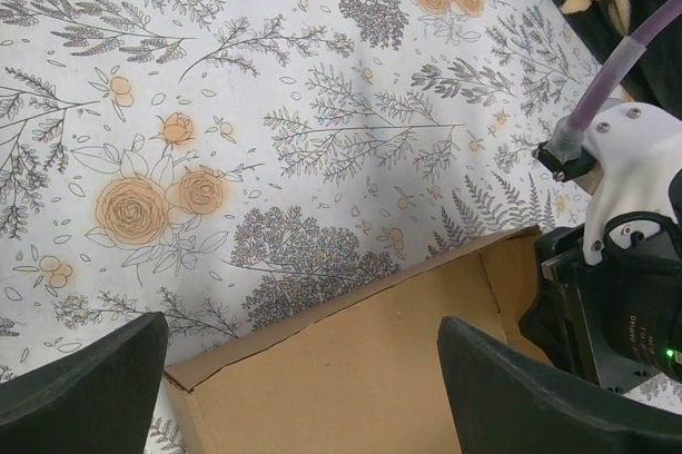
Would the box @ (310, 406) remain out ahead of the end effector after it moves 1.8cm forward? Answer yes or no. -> Yes.
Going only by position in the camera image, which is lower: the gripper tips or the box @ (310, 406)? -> The box @ (310, 406).
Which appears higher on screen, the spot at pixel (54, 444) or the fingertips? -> The fingertips.
